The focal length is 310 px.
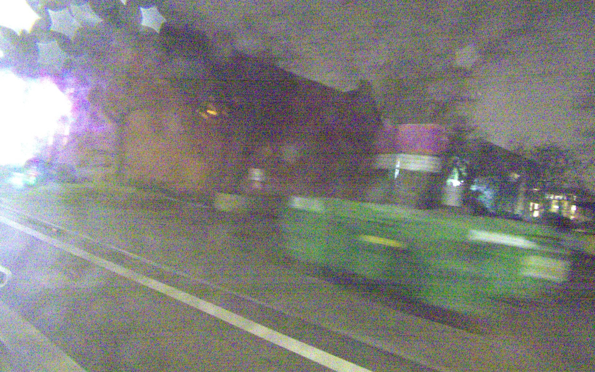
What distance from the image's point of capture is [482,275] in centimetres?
385

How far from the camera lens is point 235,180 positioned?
21917 mm

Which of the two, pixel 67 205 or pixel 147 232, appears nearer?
pixel 147 232

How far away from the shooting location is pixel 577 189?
72268mm

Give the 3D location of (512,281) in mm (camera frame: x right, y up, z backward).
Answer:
(3386, -1337, -4853)

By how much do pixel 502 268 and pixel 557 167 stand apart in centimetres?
7708

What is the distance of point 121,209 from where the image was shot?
12087 mm

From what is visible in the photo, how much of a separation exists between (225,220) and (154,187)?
9.55 meters

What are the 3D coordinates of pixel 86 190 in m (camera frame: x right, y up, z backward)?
(-8.16, 0.13, -11.76)

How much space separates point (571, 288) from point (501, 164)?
2135 inches

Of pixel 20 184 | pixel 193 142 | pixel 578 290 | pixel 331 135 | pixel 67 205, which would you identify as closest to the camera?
pixel 578 290

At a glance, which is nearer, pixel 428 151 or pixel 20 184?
pixel 428 151

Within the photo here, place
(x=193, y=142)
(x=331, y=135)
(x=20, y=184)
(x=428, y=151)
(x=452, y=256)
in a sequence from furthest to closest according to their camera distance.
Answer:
(x=331, y=135) → (x=193, y=142) → (x=20, y=184) → (x=428, y=151) → (x=452, y=256)

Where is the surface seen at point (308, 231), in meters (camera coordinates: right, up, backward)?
(0.18, -0.64, -5.48)

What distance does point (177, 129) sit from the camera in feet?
81.6

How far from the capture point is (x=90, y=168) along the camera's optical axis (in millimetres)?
21942

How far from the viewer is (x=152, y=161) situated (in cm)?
2407

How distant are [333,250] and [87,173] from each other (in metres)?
22.8

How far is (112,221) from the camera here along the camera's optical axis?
32.0ft

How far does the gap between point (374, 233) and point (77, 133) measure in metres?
24.0

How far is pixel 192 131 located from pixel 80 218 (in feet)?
46.3

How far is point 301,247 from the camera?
223 inches

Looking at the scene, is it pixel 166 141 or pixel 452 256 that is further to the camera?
pixel 166 141
